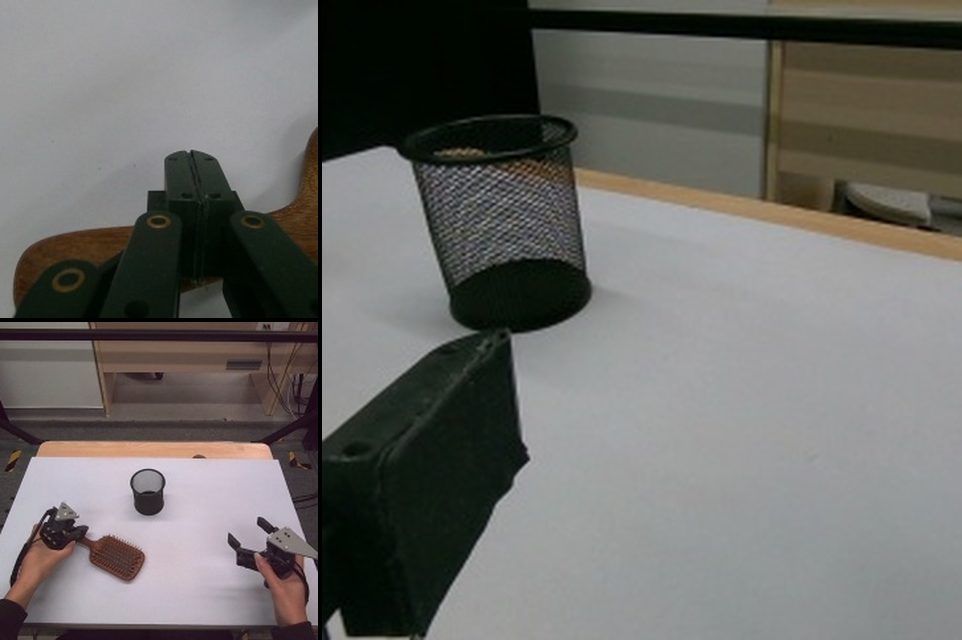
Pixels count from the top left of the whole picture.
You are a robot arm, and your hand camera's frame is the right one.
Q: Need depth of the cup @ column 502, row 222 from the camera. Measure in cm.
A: 29.6
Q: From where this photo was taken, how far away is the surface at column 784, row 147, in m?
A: 1.495
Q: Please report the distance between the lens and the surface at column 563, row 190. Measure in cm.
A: 30.8
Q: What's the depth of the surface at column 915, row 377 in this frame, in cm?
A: 26.6
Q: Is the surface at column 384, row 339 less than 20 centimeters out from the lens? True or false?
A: False.
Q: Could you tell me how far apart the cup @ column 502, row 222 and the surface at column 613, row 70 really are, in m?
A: 1.488
